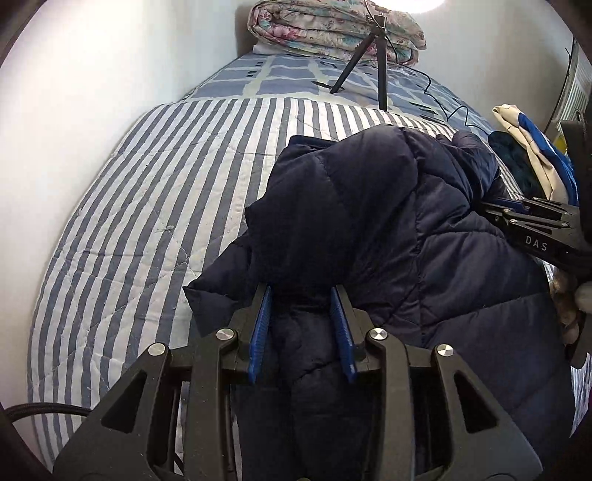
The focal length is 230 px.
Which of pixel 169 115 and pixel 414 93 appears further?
pixel 414 93

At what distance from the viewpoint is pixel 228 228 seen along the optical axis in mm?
166

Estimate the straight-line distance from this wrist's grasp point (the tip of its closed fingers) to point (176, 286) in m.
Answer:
0.079

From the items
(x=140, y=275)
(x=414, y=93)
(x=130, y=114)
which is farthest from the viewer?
(x=414, y=93)

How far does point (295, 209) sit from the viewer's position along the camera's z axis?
0.358 feet

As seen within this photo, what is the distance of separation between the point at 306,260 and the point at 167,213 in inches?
5.09

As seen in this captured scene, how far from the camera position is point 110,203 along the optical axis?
0.169m

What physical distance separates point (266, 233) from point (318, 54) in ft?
3.064

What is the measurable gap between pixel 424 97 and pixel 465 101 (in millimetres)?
964

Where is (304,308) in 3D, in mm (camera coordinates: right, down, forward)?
(4, 37, 110)

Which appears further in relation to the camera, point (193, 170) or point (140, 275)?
point (193, 170)

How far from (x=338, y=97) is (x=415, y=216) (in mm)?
381

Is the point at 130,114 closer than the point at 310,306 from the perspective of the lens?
No

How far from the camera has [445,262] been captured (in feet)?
0.337

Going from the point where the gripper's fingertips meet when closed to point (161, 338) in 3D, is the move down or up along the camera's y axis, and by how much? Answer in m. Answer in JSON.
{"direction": "down", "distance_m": 0.027}

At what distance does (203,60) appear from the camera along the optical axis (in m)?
0.427

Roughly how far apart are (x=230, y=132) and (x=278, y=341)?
9.45 inches

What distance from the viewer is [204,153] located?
0.714 ft

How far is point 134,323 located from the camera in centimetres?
11.0

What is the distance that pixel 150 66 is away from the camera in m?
0.248

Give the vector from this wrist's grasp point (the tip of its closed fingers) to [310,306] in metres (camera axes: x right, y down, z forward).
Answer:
(0.007, 0.001, -0.021)

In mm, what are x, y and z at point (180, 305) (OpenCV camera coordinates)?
(-73, 45, 127)

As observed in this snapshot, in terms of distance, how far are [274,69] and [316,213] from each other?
25.77 inches

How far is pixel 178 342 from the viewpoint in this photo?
0.111 metres

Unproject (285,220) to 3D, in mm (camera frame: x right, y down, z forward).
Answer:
(-5, -7, 109)

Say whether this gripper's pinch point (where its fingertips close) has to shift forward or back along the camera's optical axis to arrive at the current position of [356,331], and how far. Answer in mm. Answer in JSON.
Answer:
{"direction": "back", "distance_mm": 54}

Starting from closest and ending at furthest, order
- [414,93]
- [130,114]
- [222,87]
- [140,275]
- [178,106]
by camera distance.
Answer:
1. [140,275]
2. [130,114]
3. [178,106]
4. [222,87]
5. [414,93]
